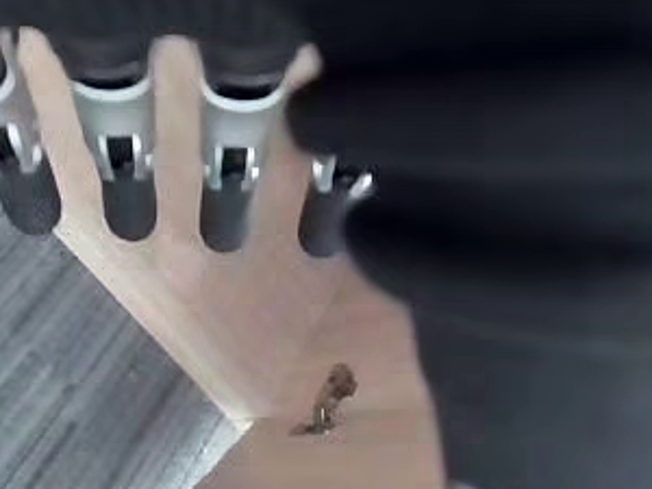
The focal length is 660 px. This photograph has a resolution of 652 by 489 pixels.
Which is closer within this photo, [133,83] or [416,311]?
[416,311]

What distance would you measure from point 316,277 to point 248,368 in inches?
7.18

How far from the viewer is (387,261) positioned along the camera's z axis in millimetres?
69

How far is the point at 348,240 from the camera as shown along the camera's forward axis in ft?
0.251

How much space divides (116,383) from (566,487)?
0.688 meters

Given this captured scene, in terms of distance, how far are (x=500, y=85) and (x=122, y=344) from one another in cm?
71.0

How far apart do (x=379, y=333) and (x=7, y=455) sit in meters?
0.423

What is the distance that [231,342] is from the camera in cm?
75.5

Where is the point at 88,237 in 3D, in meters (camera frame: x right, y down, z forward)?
(-0.250, -0.010, 0.668)

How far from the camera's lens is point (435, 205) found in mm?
62

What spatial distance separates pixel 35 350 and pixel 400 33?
65.4 centimetres

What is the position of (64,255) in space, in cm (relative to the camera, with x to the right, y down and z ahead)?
(-28.3, 0.8, 68.1)

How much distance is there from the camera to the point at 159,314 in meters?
0.716

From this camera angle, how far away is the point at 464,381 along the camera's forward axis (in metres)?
0.067

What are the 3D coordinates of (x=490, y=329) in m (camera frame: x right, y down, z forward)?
(0.014, 0.008, 0.062)

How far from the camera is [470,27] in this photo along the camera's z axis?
56mm

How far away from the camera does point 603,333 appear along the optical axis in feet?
0.183

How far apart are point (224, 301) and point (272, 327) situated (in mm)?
83

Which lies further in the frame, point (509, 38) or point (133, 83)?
point (133, 83)

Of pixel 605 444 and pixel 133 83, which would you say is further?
pixel 133 83

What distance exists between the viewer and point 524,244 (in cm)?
5.8
